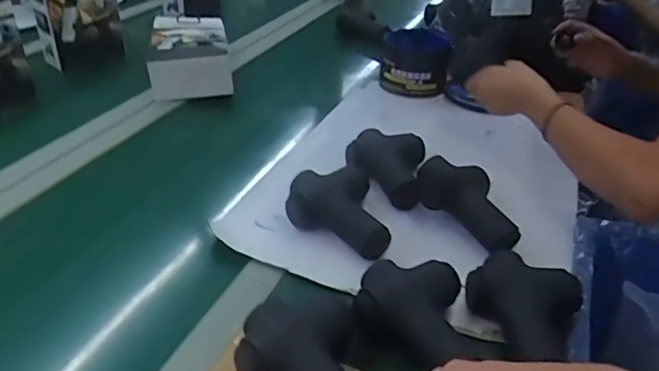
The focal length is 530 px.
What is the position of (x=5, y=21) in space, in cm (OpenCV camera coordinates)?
(-49.5, -25.0, 80.6)

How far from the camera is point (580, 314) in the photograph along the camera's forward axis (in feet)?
1.72

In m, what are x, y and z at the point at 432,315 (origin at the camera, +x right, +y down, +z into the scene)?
(0.097, 0.123, 0.499)

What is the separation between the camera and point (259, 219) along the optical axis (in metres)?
0.65

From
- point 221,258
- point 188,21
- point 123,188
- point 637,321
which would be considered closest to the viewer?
point 221,258

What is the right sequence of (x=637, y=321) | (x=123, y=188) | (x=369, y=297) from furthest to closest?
(x=123, y=188) → (x=637, y=321) → (x=369, y=297)

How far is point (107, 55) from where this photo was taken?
3.393ft

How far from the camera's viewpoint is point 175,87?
2.944 ft

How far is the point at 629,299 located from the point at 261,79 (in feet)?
2.31

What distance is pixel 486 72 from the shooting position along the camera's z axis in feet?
2.40

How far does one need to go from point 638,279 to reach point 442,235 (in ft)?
0.78

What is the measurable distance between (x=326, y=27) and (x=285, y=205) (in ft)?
2.13

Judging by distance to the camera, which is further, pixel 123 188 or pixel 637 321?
pixel 123 188

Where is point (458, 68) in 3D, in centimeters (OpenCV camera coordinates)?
(22.2, -20.0, 90.7)

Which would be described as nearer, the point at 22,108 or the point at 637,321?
the point at 637,321

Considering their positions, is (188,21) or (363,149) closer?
(363,149)

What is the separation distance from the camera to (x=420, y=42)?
97.9 cm

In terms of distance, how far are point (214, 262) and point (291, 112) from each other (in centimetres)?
47.4

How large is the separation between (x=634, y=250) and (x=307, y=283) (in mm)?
398

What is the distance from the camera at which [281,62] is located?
1053 mm

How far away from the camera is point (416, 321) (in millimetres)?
489

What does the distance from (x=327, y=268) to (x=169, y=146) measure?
1.525ft

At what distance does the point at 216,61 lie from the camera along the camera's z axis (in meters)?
0.89
